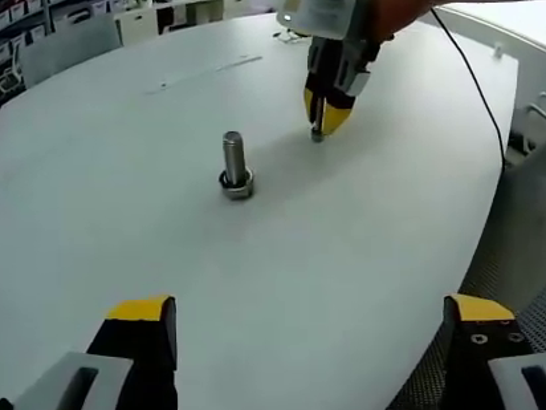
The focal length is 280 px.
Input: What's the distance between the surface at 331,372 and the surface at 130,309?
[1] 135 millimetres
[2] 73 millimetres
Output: [1] 135 millimetres
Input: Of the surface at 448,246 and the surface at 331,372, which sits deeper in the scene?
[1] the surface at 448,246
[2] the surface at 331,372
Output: [1] the surface at 448,246
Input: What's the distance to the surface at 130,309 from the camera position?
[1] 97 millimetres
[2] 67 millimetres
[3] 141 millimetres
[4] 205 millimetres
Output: [1] 97 millimetres
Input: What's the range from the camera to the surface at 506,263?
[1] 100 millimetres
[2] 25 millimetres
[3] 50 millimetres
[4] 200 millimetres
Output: [4] 200 millimetres
